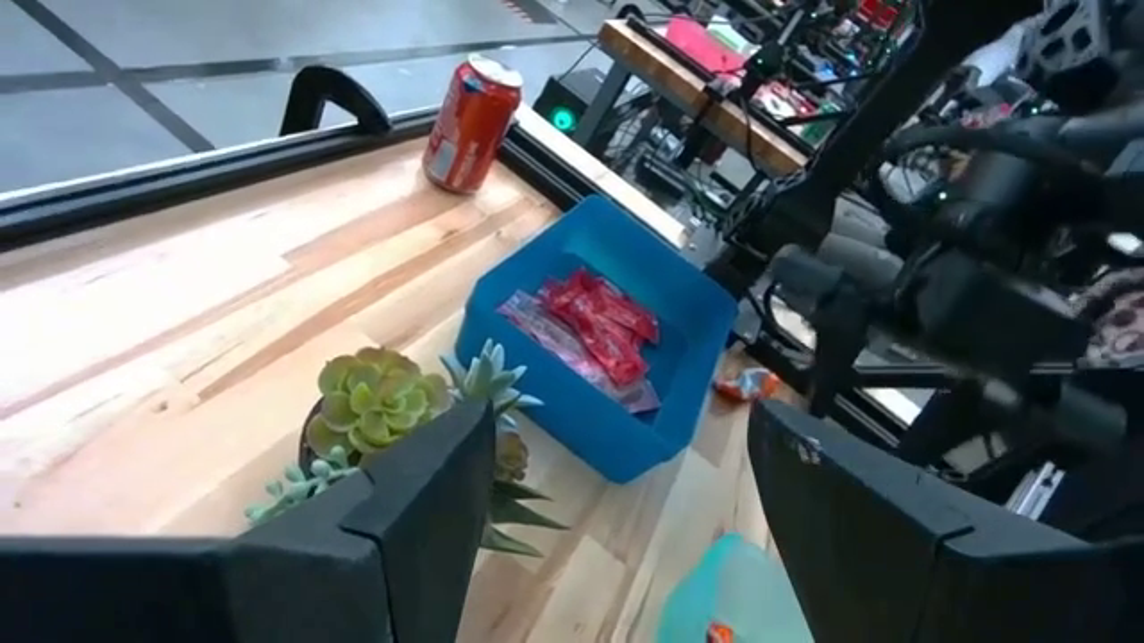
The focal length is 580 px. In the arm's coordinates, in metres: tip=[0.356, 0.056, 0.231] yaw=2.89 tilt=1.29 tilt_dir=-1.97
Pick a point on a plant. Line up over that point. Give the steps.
Plant: pixel (383, 399)
Where the gripper would land: below the picture
Offset right in the picture: about -0.036 m
Offset up in the picture: about 0.127 m
Picture right, in the arm's axes = (cos(yaw), sin(yaw)) = (cos(2.89), sin(2.89)) = (-0.969, 0.249)
Picture up, in the arm's axes = (-sin(yaw), cos(yaw)) = (-0.249, -0.969)
Move = offset right * picture right + offset up * picture up = -0.036 * (-0.969, 0.249) + 0.127 * (-0.249, -0.969) = (0.003, -0.132) m
Goal = tip + move = (0.356, 0.056) + (0.003, -0.132) = (0.359, -0.076) m
Distance to move = sqrt(0.003^2 + (-0.132)^2) = 0.132 m
Lined up before moving (within 0.02 m)? 0.132 >= 0.02, so no
